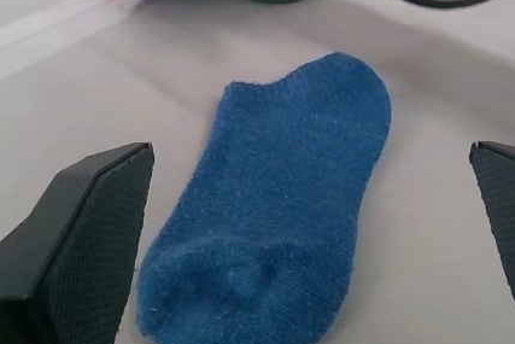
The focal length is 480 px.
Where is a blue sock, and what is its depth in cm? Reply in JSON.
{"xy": [243, 280], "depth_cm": 16.5}
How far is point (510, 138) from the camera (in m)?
0.25
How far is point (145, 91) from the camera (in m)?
0.28
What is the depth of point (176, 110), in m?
0.27
